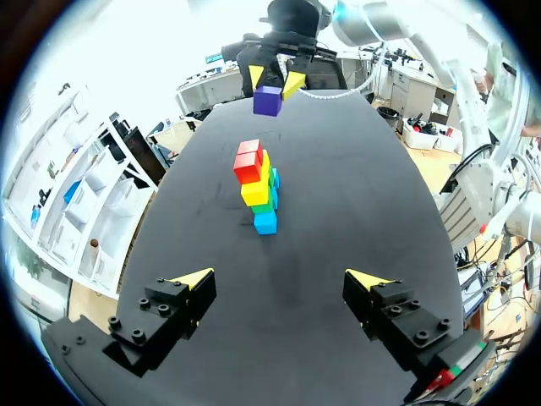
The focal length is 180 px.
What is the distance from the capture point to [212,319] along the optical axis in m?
0.216

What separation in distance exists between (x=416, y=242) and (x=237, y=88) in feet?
11.378

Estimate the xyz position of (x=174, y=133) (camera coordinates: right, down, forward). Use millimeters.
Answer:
(-776, -550, 1084)

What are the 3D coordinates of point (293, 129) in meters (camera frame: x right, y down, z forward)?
(0.043, -0.219, 0.472)

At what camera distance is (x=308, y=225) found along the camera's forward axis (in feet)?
0.950

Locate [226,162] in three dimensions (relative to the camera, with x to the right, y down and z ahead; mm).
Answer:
(-133, -112, 430)

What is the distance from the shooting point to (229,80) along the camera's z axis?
255.3cm

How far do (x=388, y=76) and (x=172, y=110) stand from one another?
10.611 feet

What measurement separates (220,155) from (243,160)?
27.1 cm

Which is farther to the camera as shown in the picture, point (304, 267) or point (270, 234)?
point (270, 234)

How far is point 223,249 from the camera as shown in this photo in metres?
0.287

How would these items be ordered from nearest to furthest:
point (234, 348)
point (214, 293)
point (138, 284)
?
point (214, 293)
point (234, 348)
point (138, 284)

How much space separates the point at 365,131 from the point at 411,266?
377 mm

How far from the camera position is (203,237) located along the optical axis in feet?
1.006

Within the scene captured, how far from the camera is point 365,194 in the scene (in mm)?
307

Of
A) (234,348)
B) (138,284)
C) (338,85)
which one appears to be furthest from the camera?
(338,85)

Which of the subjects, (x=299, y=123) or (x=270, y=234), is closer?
(x=270, y=234)

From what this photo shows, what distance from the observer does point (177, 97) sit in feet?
7.137

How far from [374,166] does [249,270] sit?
32.9 cm

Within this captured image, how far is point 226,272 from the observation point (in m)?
0.260

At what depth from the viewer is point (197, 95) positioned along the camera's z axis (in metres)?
2.615

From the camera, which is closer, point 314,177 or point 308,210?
point 308,210

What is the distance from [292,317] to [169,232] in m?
0.294
